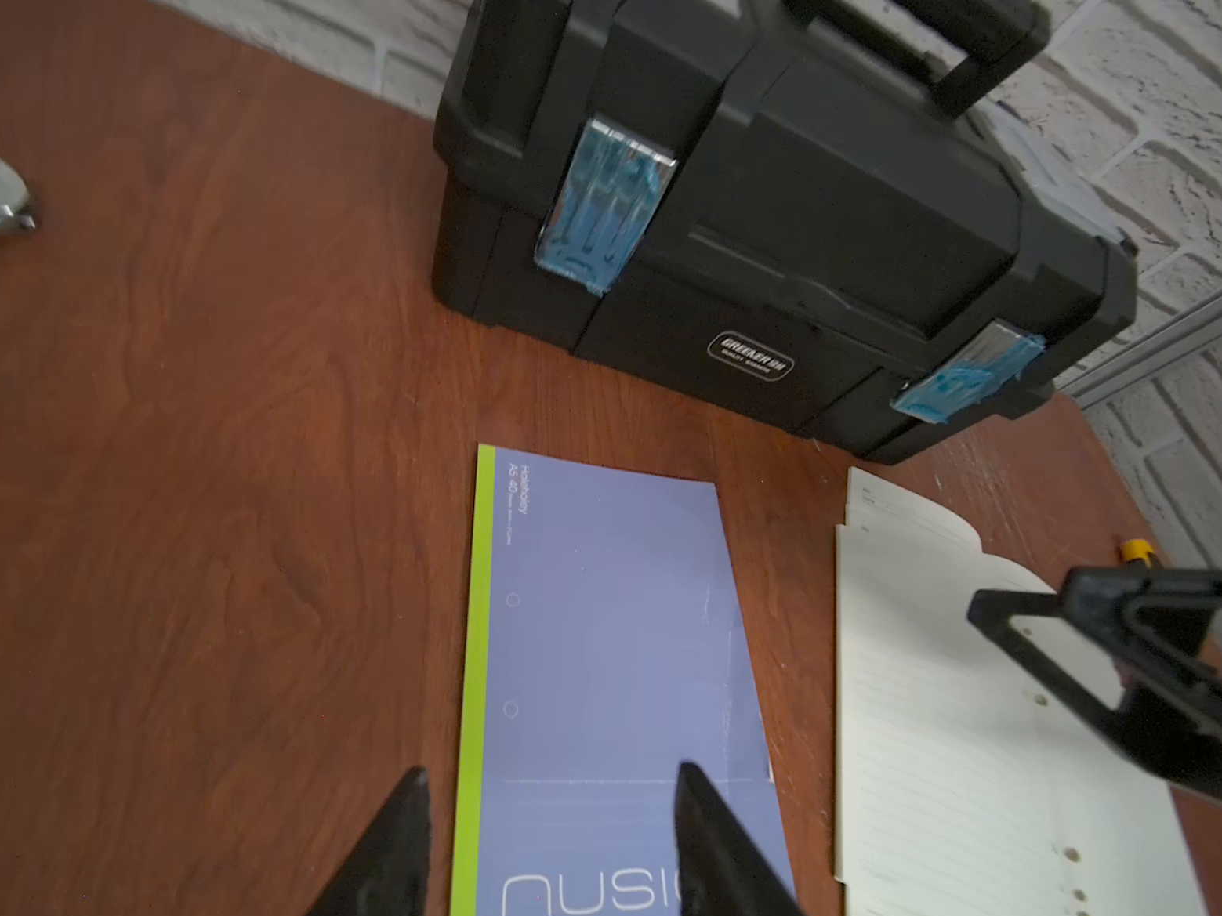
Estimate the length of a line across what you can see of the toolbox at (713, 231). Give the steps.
Real span ~ 39.0 cm
Edges: (440, 231), (1118, 231)
Span in the image = 1118 - 440 = 678 px
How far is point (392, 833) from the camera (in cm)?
7.6
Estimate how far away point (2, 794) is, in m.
0.172
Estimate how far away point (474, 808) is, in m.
0.217
